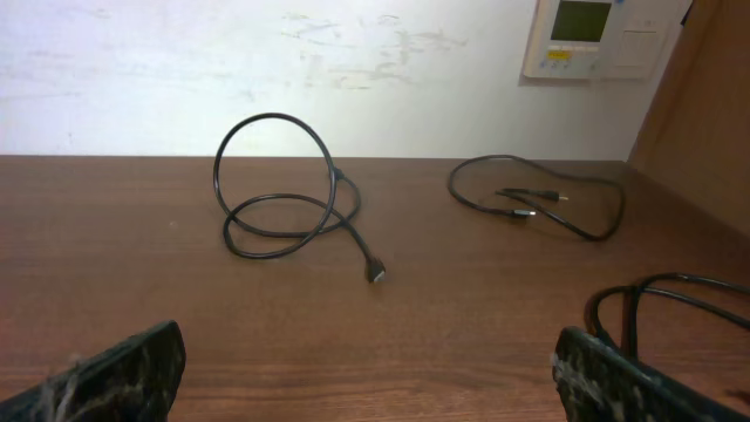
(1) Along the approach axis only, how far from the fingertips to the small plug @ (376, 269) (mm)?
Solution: 244
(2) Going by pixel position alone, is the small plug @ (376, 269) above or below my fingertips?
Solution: above
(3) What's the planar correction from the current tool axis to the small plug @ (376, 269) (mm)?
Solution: 3 right, 137 down
